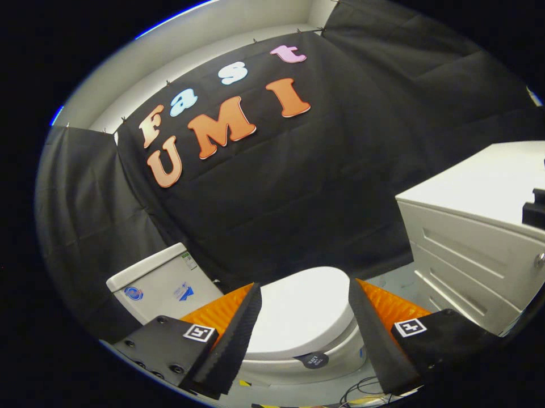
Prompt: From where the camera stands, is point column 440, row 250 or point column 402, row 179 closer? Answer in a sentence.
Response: Weighing point column 440, row 250 against point column 402, row 179 for camera distance, the nearer is point column 440, row 250.

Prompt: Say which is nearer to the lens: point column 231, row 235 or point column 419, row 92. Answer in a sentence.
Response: Looking at point column 231, row 235 and point column 419, row 92, the camera sits closer to point column 419, row 92.

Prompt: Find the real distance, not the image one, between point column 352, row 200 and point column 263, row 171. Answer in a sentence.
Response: Taking depth into account, point column 352, row 200 and point column 263, row 171 are 53.2 cm apart.

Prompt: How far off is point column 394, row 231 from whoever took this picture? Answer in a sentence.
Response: Relative to the camera, point column 394, row 231 sits at a depth of 92.9 cm.

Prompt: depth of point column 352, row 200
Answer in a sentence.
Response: The z-distance from the camera to point column 352, row 200 is 96.0 cm.

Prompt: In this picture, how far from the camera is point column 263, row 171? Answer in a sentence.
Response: Seen from the camera, point column 263, row 171 lies at a depth of 104.5 cm.

